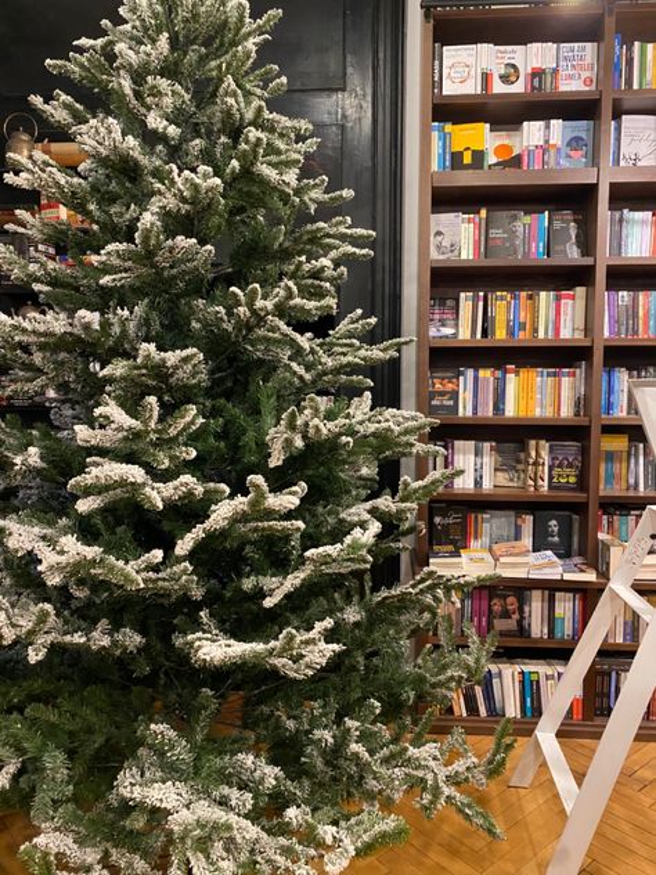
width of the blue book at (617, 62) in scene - 0.03 m
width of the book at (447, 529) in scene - 0.15 m
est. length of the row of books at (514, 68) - 0.64 m
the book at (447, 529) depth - 3.83 m
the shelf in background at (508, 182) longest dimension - 0.64 m
